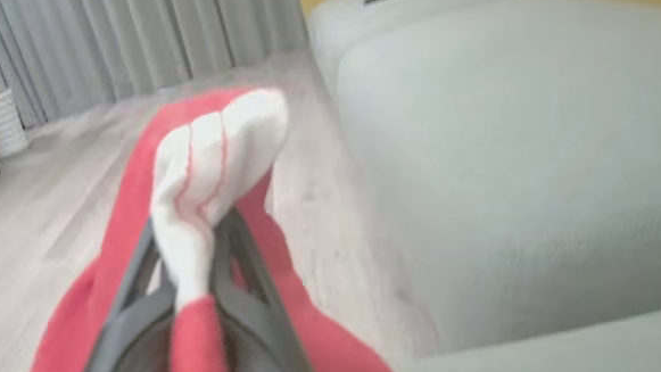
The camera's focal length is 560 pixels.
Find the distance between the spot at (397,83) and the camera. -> I'd say 1.067 m.
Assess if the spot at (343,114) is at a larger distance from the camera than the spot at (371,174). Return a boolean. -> true
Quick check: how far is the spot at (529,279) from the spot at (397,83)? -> Around 0.571 m.
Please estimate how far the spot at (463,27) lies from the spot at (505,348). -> roughly 0.949 m
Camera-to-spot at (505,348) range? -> Somewhere near 0.419 m.
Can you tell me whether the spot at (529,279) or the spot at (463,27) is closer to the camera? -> The spot at (529,279) is closer.
